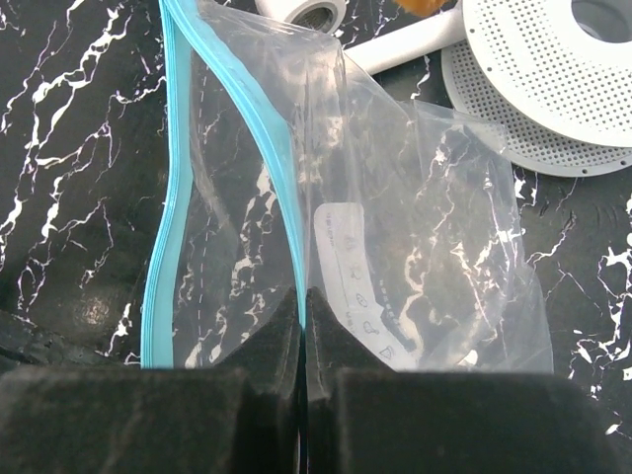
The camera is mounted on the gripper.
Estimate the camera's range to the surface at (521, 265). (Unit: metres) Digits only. 0.326
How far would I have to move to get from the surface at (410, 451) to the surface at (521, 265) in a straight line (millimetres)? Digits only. 331
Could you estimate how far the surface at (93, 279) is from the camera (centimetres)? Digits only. 34.5
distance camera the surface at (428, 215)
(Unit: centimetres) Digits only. 32.9
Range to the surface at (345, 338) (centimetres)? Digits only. 10.0
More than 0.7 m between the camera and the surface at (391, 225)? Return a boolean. False
